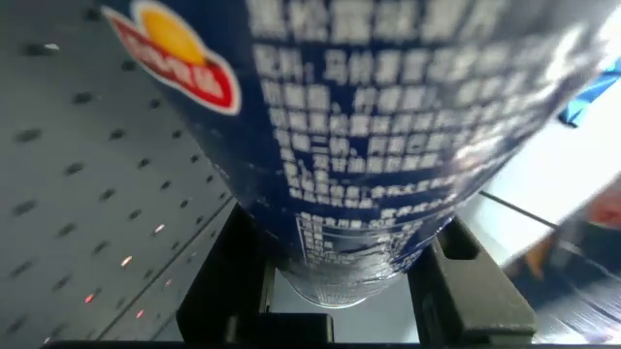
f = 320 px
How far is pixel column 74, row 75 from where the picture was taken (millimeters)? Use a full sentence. Pixel column 74, row 75 sits 135 millimeters from the camera.
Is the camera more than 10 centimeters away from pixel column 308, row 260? no
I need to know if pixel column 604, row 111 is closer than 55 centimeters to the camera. yes
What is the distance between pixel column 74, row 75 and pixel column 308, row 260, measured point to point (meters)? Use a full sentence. In the real scene, pixel column 74, row 75 and pixel column 308, row 260 are separated by 0.133 meters, point to point.
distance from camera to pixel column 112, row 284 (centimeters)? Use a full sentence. Seen from the camera, pixel column 112, row 284 lies at a depth of 19.7 centimeters.
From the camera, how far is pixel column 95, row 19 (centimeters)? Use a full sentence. Looking through the camera, pixel column 95, row 19 is about 13.3 centimeters away.
